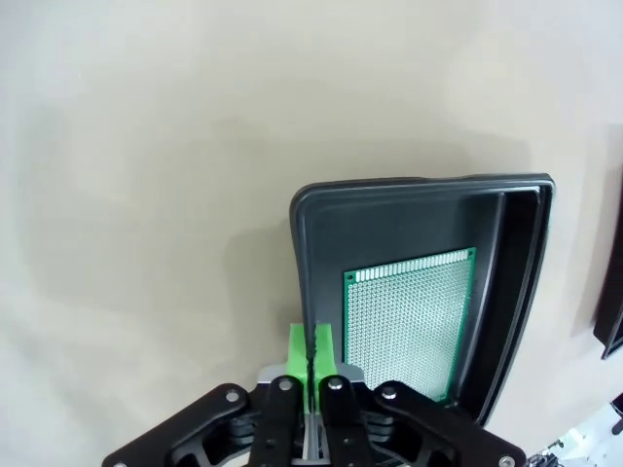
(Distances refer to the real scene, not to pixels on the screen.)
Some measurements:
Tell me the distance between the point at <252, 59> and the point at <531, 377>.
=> 31.8 centimeters.
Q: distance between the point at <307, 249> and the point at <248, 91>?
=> 7.0 centimeters.
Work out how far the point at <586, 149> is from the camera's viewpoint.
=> 17.9 centimeters.
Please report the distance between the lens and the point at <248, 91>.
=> 13.5 centimeters.
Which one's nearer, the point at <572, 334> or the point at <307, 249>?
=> The point at <307, 249>.
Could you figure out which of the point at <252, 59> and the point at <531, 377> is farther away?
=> The point at <531, 377>.
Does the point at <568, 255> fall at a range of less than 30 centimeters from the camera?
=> Yes.
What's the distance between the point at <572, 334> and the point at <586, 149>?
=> 16.9 centimeters.
